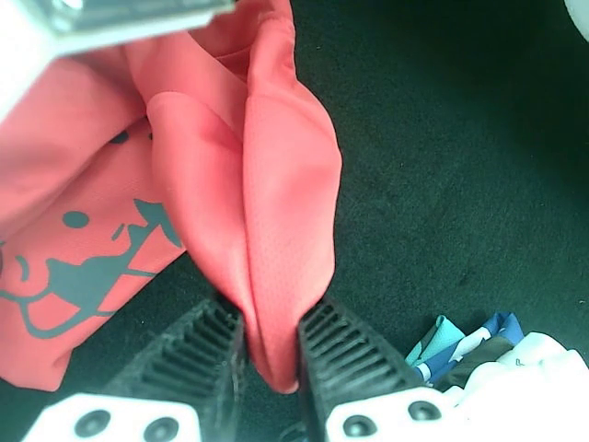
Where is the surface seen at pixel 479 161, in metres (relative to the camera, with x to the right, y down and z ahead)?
(0.131, -0.037, 0.291)

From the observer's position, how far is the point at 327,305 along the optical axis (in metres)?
0.110

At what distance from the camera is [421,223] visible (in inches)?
10.91

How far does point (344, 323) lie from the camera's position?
103 mm

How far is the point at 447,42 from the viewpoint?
286 millimetres

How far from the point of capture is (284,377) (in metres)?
0.109

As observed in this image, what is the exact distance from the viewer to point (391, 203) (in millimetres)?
271

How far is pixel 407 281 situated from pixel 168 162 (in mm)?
199

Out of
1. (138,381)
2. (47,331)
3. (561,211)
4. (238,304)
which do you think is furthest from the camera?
(561,211)

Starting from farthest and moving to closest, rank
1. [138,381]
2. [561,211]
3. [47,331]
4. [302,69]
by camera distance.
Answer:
[561,211] → [302,69] → [47,331] → [138,381]

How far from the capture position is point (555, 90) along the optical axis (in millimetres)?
312

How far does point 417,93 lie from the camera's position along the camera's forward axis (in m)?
0.278

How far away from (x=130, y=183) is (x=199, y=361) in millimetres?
147

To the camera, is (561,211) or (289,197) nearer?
(289,197)

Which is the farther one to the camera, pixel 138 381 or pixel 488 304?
pixel 488 304

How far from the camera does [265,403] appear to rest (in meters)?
0.244

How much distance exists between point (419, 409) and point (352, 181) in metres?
0.195

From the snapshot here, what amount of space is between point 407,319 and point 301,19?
20.1 cm

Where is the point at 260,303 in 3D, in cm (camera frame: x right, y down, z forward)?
(-0.8, 2.3, 10.7)

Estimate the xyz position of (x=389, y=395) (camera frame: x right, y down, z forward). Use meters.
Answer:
(0.019, 0.035, 0.081)

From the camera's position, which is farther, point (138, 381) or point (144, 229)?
point (144, 229)

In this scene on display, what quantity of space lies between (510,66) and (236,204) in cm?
27.3
